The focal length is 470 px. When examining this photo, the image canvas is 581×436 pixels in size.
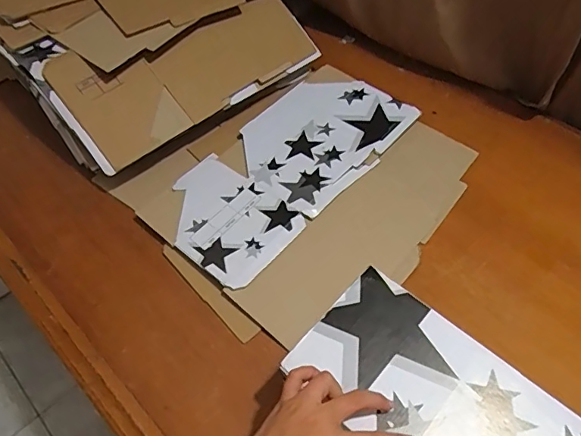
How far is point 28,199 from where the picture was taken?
72.7 cm

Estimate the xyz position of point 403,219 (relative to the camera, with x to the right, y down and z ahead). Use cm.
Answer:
(15.8, 0.2, 66.4)

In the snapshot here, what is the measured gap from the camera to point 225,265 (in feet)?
2.020

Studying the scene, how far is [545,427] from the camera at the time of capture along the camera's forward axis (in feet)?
1.371

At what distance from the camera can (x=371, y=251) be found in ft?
2.096

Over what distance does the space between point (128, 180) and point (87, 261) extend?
143 millimetres

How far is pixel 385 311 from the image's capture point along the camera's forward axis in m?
0.484

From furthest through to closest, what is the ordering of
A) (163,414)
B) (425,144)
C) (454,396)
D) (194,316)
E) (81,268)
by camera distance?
(425,144), (81,268), (194,316), (163,414), (454,396)

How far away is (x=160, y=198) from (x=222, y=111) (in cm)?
17.6

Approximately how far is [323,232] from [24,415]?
113.1 cm

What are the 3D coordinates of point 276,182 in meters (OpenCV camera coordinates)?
(-0.021, -0.052, 0.692)

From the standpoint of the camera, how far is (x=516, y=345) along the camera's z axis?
565 mm

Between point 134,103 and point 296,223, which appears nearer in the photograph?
point 296,223

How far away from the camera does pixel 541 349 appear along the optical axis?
564 millimetres

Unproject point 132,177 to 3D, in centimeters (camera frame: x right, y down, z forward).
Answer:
(-24.5, -6.2, 73.4)

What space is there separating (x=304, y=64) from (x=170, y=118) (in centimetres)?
26.3

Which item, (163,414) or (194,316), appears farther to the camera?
(194,316)

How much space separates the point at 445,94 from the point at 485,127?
0.093 meters

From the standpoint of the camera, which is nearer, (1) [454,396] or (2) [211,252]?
(1) [454,396]

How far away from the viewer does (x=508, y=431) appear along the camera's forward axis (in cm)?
41.8

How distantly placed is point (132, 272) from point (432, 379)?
0.397 meters

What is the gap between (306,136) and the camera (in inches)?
29.59

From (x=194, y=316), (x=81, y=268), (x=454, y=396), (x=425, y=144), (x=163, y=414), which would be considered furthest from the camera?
(x=425, y=144)
